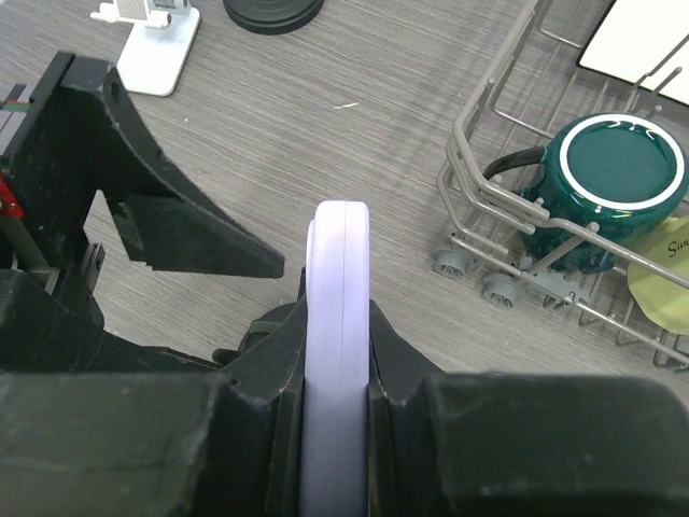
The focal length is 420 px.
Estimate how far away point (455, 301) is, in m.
0.359
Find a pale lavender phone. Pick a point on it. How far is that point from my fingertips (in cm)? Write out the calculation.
Where the fingertips would meet: pixel (338, 309), depth: about 14.9 cm
Pale lavender phone: pixel (337, 323), depth: about 9.1 cm
Ahead = object depth - fingertip depth = 9.1 - 14.9 = -5.8 cm
Right of the fingertips: about 0.1 cm
Down from the fingertips: about -0.4 cm
Distance = sqrt(ahead^2 + right^2 + down^2) = sqrt((-5.8)^2 + 0.1^2 + (-0.4)^2) = 5.8 cm
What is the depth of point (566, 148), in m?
0.262
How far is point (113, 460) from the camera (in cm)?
3.1
